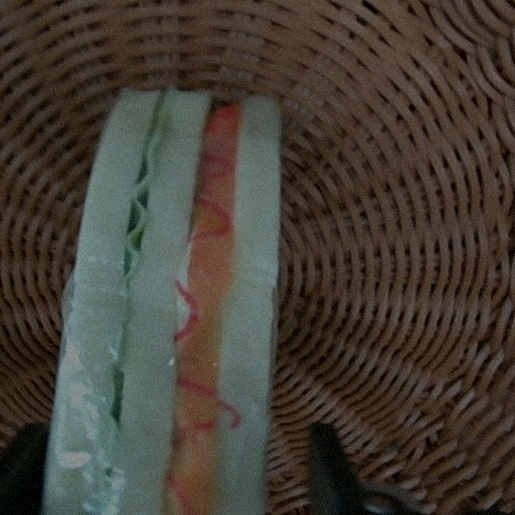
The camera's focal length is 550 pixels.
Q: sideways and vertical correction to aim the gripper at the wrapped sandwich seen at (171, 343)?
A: left by 0.000 metres, up by 0.039 metres
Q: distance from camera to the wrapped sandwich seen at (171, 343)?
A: 0.129 metres
